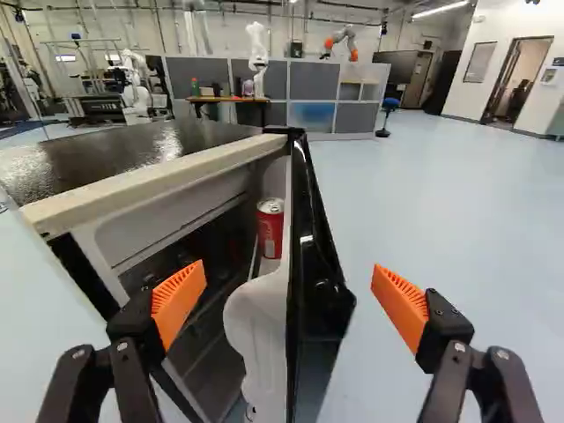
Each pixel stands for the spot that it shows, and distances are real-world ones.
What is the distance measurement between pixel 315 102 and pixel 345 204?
2.547 metres

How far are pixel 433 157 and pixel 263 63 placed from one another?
2.790 m

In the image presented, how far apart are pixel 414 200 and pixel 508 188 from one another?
132.3 centimetres

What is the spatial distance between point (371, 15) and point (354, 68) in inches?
215.10

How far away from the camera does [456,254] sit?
138.6cm

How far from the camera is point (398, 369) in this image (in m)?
0.786

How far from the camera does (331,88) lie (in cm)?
356.5

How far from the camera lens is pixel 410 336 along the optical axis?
12.6 centimetres

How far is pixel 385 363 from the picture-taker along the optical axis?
80.3cm

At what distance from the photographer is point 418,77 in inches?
264.91

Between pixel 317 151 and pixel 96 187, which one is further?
pixel 317 151

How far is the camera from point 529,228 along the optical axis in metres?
1.659

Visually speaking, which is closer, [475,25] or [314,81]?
[314,81]

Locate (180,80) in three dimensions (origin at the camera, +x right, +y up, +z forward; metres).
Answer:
(-1.456, 1.854, 2.744)

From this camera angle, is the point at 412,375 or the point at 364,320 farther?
the point at 364,320

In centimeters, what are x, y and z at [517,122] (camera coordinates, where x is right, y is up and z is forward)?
(567.2, 247.5, 504.6)

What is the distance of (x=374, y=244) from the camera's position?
1.449m
